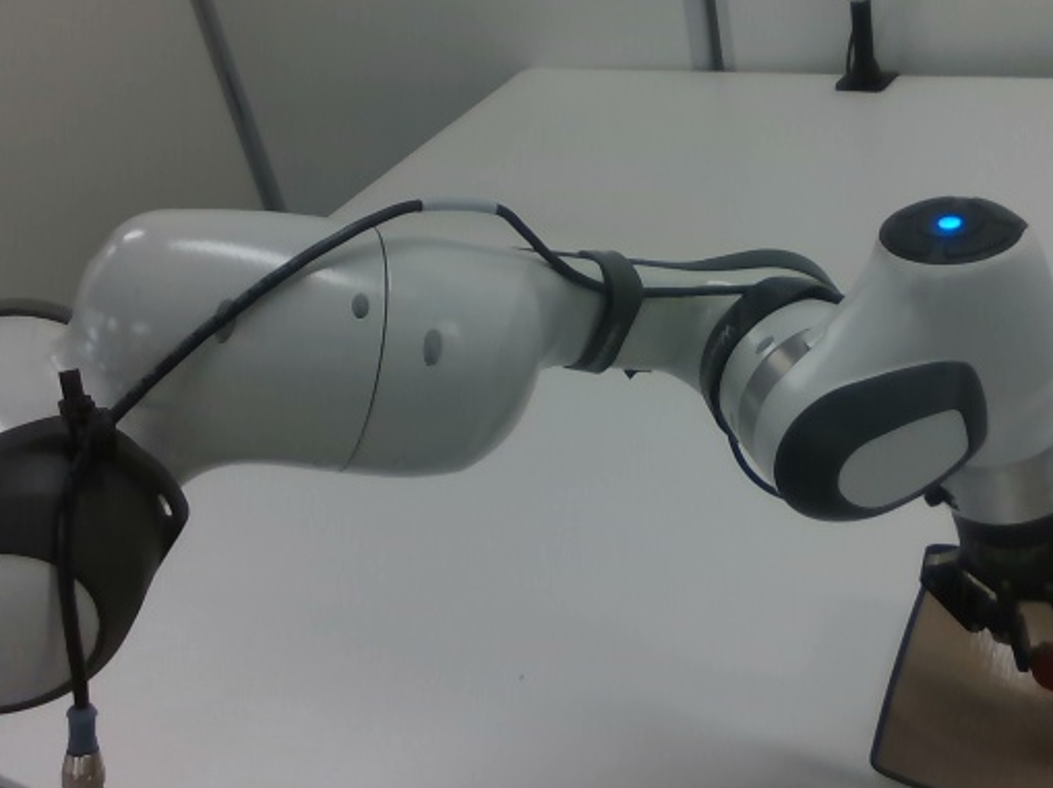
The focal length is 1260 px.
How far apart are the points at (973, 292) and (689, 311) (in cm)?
15.9
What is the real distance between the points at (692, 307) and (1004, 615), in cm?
29.2
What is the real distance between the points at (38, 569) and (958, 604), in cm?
56.4
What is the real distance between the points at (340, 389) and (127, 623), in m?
0.118
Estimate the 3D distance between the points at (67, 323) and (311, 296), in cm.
14.8
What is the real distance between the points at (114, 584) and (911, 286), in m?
0.377
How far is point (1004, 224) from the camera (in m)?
0.614
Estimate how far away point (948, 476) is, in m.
0.690
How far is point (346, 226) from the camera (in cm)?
53.2
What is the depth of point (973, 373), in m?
0.622
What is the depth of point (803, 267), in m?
0.713
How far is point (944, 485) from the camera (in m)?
0.701
